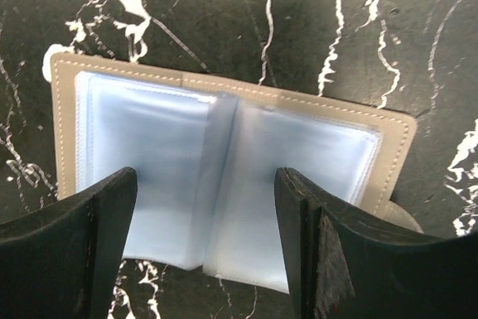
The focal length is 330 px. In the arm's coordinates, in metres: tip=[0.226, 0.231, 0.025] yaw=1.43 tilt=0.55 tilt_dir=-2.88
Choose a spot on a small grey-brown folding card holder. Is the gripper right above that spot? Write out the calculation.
Small grey-brown folding card holder: at (206, 139)
Going straight down, the gripper lands at: (206, 169)
Offset right in the image ≈ 0.000 m
Offset up in the image ≈ 0.015 m
Image right, in the arm's axes = (cos(yaw), sin(yaw)) = (cos(1.43), sin(1.43)) = (0.140, 0.990)
Image up, in the arm's axes = (-sin(yaw), cos(yaw)) = (-0.990, 0.140)
Move = offset right × image right + offset up × image up = 0.000 × (0.140, 0.990) + 0.015 × (-0.990, 0.140) = (-0.015, 0.002) m
Target = tip + move = (0.226, 0.231) + (-0.015, 0.002) = (0.211, 0.233) m
Distance to move = √((-0.015)² + 0.002²) = 0.015 m
Lined up (within 0.02 m)? 0.015 < 0.02, so yes
